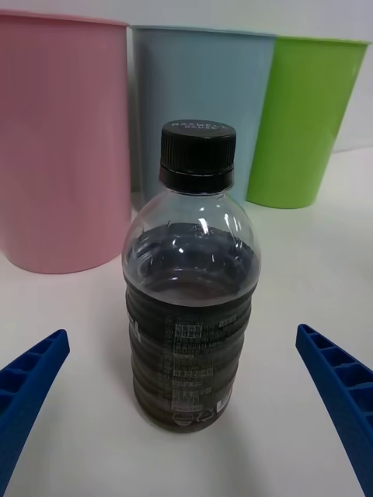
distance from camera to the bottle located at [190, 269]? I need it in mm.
126 millimetres
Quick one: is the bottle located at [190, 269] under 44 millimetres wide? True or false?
False
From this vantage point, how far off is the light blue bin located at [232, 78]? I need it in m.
0.299 metres
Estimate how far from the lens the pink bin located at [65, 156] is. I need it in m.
0.259 metres
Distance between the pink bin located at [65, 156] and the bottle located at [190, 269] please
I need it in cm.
19.1 centimetres
